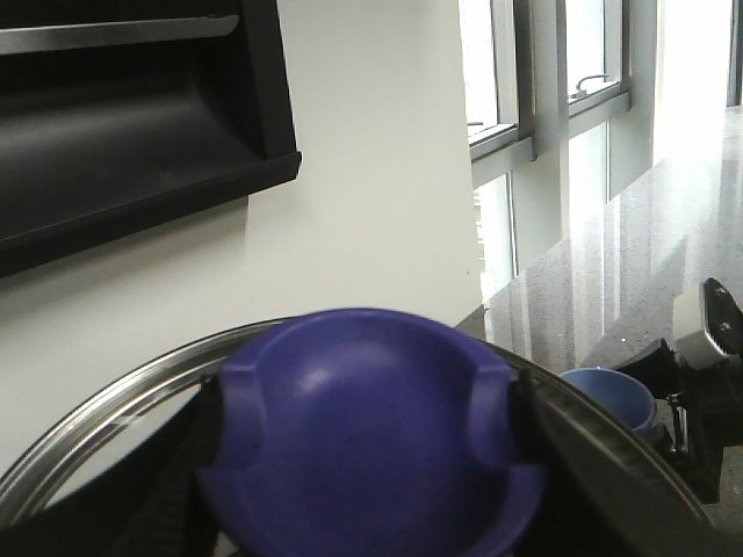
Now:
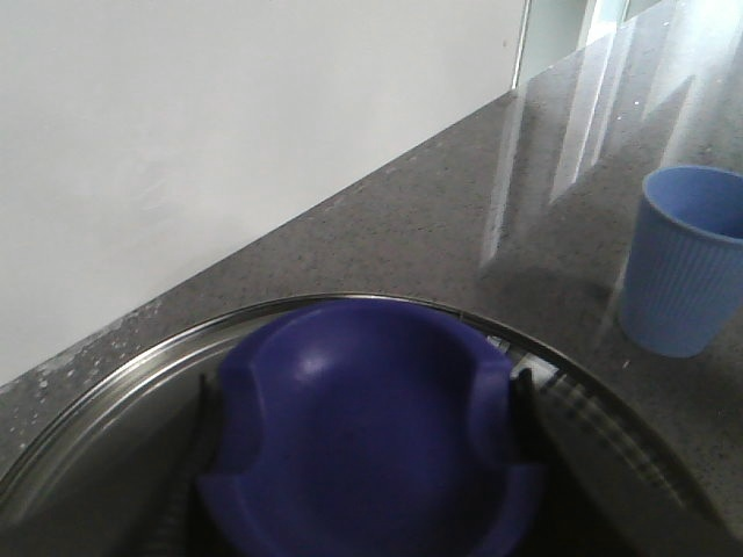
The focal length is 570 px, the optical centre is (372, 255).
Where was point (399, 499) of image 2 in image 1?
moved
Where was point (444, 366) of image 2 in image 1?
moved
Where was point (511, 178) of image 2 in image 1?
hidden
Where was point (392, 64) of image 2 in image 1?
hidden
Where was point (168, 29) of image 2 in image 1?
hidden
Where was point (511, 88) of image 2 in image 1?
[482, 303]
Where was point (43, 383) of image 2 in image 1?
out of view
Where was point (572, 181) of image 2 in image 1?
hidden
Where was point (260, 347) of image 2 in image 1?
on the gripper
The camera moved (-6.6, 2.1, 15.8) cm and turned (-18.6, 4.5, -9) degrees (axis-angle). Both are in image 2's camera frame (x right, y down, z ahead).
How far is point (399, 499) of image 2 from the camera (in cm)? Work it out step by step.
In image 1: it moved, so can't triangulate
Estimated depth ~ 9.7 cm
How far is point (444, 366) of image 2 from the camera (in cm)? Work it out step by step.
In image 1: it moved, so can't triangulate
Estimated depth ~ 11.2 cm
